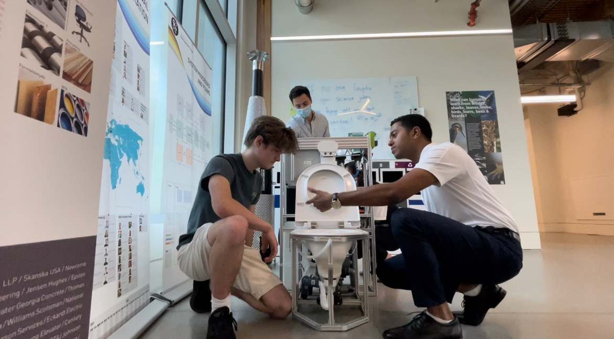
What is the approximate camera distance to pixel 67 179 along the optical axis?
74cm

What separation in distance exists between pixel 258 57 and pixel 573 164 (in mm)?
6978

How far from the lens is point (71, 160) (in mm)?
751

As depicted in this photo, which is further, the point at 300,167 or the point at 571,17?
the point at 571,17

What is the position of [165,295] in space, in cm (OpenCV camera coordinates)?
(-84, 75, 182)

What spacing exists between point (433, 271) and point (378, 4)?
422 cm

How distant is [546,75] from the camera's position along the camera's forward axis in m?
6.32

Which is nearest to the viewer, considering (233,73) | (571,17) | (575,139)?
(233,73)

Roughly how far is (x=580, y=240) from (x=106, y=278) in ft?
21.8

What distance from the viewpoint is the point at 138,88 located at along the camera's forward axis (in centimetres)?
153

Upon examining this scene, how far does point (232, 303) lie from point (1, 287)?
1423 mm

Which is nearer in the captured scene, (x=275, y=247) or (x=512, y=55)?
(x=275, y=247)

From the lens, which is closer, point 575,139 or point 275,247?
point 275,247

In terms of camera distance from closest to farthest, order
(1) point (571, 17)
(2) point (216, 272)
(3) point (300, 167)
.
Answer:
(2) point (216, 272)
(3) point (300, 167)
(1) point (571, 17)

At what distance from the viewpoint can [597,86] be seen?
5816 millimetres

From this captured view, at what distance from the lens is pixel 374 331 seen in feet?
4.53

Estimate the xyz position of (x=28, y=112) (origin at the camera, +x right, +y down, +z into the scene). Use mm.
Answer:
(-579, -118, 632)

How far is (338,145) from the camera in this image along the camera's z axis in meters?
2.07

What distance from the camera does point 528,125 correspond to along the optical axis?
7.40m

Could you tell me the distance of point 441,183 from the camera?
4.46ft

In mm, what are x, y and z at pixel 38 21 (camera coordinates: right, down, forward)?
(-579, -319, 657)

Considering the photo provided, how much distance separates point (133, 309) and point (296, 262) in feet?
2.65

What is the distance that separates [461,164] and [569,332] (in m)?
0.87
